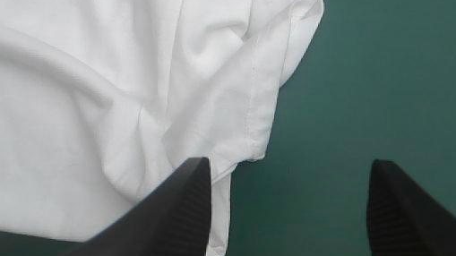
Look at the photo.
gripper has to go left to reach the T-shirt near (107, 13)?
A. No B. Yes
B
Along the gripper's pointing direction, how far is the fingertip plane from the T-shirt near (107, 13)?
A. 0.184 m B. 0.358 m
A
